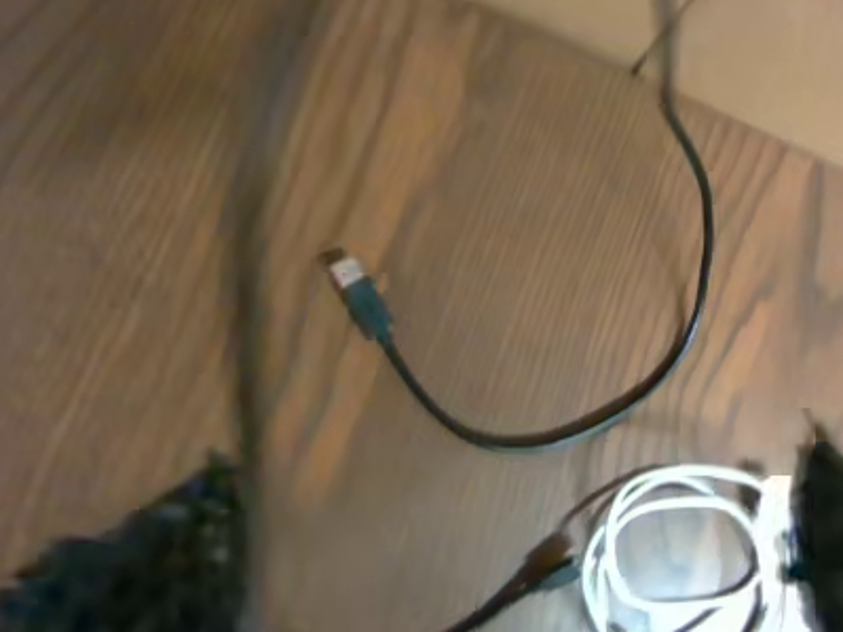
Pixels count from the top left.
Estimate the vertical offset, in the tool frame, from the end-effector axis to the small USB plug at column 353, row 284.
down 7.1 centimeters
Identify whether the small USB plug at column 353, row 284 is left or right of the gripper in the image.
left
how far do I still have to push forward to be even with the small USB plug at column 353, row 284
23.2 centimeters
